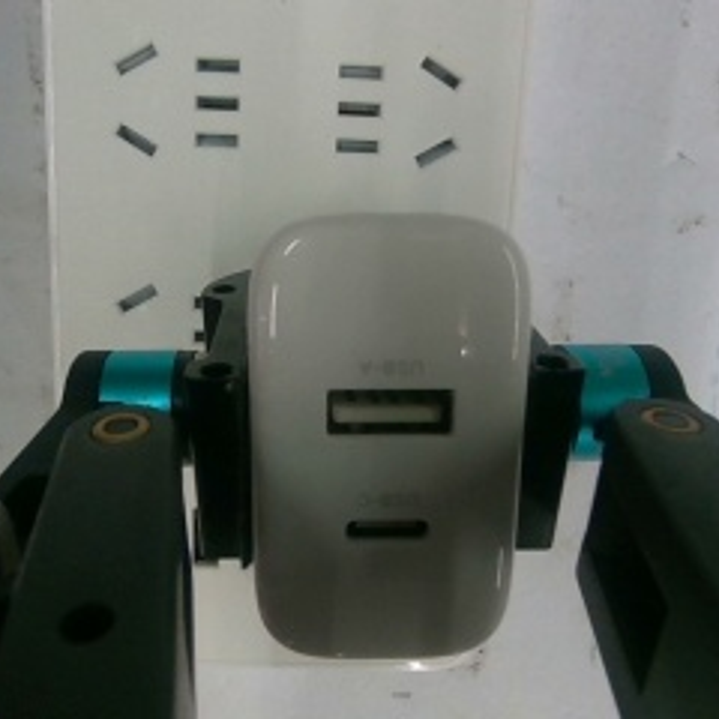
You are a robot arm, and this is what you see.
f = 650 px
- Which direction in the image, down or up, should the white USB charger seen at (x=390, y=301) be moved toward the strip seen at (x=286, y=103)?
- up
- The white USB charger seen at (x=390, y=301) wider than 60mm?
- no
